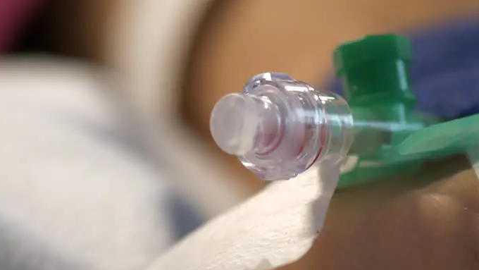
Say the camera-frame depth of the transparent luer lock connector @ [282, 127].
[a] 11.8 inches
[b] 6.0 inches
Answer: [b] 6.0 inches
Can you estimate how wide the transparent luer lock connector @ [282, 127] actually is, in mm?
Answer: 13 millimetres
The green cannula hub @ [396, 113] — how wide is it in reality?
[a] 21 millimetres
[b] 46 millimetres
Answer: [a] 21 millimetres
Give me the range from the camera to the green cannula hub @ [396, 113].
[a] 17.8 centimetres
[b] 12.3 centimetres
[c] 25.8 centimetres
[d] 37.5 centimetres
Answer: [a] 17.8 centimetres
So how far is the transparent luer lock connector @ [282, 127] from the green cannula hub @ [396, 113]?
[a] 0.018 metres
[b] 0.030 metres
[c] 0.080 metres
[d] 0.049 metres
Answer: [b] 0.030 metres
